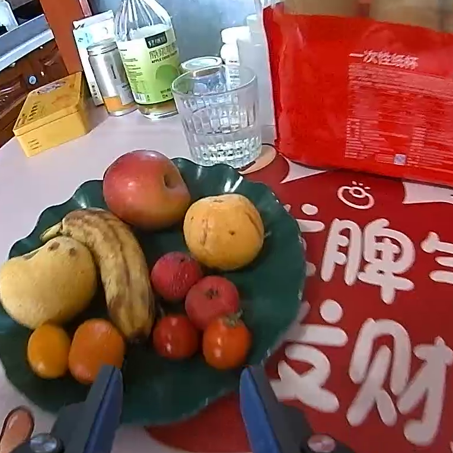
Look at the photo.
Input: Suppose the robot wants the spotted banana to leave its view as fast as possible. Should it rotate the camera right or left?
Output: right
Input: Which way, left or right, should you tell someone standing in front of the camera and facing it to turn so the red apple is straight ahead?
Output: right
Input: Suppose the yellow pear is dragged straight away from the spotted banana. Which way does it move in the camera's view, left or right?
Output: left
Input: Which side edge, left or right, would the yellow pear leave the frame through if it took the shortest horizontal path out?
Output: left
